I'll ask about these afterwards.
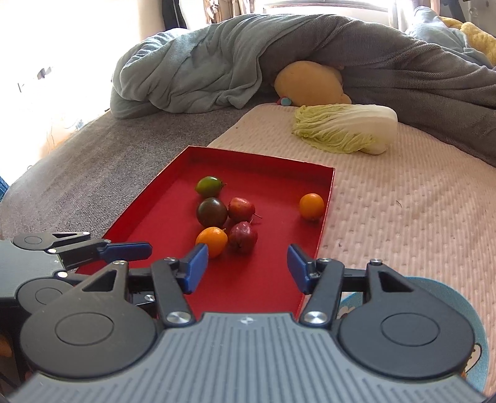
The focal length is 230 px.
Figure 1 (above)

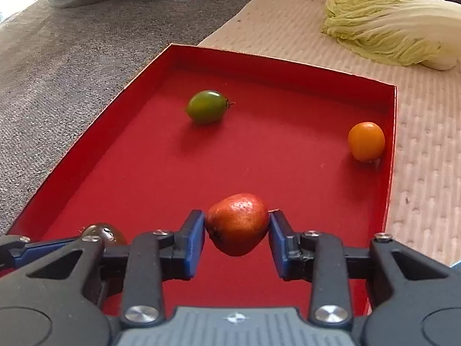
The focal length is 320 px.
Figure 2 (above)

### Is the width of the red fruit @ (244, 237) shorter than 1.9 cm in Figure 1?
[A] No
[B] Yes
A

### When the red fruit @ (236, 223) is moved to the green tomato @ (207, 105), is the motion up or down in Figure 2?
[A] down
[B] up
B

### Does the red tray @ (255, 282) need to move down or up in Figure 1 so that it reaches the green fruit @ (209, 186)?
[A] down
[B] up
B

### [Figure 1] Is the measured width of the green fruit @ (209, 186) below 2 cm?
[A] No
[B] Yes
A

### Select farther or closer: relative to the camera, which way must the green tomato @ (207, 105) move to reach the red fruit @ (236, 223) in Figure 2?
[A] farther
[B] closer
B

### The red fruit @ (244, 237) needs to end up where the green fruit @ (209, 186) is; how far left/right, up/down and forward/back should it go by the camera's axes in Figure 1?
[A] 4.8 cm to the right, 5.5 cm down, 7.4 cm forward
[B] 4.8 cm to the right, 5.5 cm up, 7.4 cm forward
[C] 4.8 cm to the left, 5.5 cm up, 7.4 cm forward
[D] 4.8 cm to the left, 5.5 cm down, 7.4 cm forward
C

